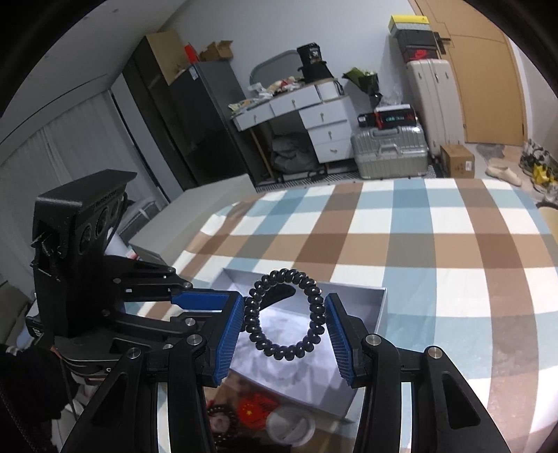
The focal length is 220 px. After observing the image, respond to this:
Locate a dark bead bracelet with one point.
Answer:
(216, 422)

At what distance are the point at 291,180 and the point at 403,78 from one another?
138.0 cm

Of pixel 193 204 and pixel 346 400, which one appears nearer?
pixel 346 400

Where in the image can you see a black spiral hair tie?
[283,321]

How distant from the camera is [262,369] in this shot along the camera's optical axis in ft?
0.62

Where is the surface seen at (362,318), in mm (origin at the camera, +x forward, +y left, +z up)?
(182, -71, -71)

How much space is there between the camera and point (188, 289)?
0.16 meters

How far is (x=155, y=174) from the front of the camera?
2.66 m

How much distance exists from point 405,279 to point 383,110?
117.0cm

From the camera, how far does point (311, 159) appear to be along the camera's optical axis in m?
1.74

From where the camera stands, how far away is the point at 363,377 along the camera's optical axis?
0.204 feet

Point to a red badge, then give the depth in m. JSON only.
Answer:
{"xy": [258, 408], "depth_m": 0.151}

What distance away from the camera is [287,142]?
1.81m

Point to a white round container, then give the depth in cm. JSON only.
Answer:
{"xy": [289, 425], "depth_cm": 13.2}

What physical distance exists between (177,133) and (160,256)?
7.449 feet

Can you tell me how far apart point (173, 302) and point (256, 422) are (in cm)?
12.9

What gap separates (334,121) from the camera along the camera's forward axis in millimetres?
1335

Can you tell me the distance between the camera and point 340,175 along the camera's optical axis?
154.3 cm

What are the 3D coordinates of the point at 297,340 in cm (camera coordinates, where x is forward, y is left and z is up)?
(20.2, -1.2, -10.0)

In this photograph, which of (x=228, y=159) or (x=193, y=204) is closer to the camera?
(x=193, y=204)
